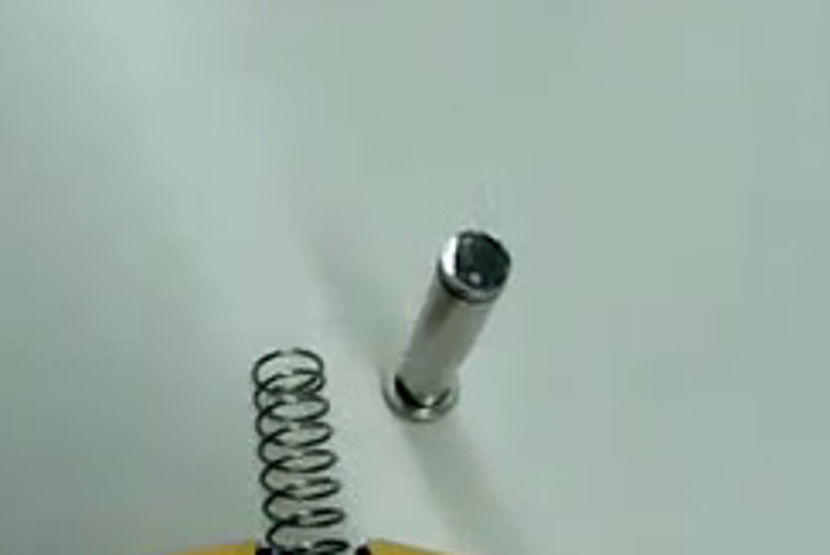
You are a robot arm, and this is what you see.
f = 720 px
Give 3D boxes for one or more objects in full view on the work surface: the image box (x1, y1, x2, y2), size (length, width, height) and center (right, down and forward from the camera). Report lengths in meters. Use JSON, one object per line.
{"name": "silver metal cylinder", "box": [384, 228, 510, 422], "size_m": [0.012, 0.012, 0.058], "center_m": [0.004, 0.013, 0.136]}

